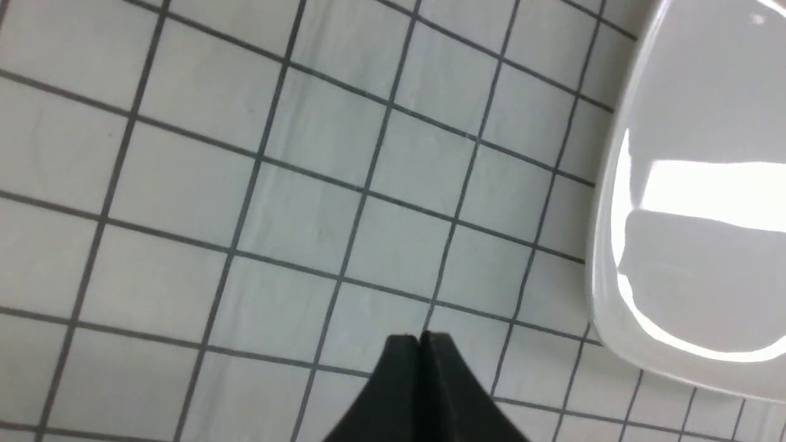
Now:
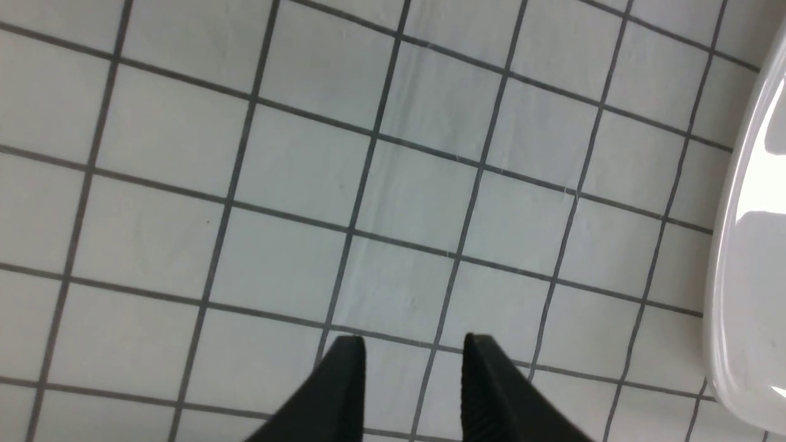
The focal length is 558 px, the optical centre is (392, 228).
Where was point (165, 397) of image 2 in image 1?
[57, 314]
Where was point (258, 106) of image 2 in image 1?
[168, 21]
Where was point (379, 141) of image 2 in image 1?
[290, 69]
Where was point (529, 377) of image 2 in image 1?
[429, 311]
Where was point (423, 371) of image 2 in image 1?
[328, 301]
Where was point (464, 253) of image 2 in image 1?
[371, 188]
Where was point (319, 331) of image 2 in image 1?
[223, 255]
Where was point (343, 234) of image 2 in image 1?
[251, 160]
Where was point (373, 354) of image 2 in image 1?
[279, 282]
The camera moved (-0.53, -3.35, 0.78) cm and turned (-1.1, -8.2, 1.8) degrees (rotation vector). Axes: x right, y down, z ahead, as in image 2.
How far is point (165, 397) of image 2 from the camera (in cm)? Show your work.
In image 1: (57, 314)
Lens distortion: small
Corrected for the turn = (57, 314) rotated by (1.1, 8.2, -1.8) degrees = (161, 306)
Parallax in y = 306 - 397 = -91 px
Pixels from centre = 306 - 228 = 78 px
Depth = (focal length × move down - pixels from centre × move ahead) / parallax = (558 × (-3.35) - 78 × 0.78) / (-91) = (-1869.3 - 60.84) / (-91) = -1930.14 / (-91) = 21.2 cm
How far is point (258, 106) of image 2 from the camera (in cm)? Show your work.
In image 1: (168, 21)
Lens distortion: small
Corrected for the turn = (168, 21) rotated by (1.1, 8.2, -1.8) degrees = (249, 24)
Parallax in y = 24 - 106 = -82 px
Pixels from centre = 24 - 228 = -204 px
Depth = (focal length × move down - pixels from centre × move ahead) / parallax = (558 × (-3.35) - (-204) × 0.78) / (-82) = (-1869.3 - (-159.12)) / (-82) = -1710.18 / (-82) = 20.9 cm
